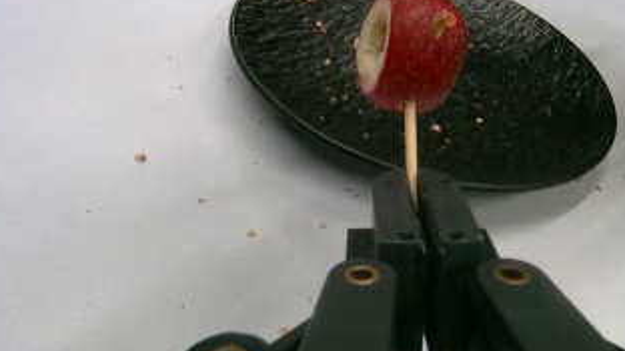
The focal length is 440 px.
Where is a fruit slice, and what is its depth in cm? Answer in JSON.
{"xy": [411, 41], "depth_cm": 9.6}
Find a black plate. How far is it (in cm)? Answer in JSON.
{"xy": [517, 135], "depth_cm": 21.5}
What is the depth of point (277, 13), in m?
0.235
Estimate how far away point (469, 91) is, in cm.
23.8
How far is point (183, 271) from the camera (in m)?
0.144
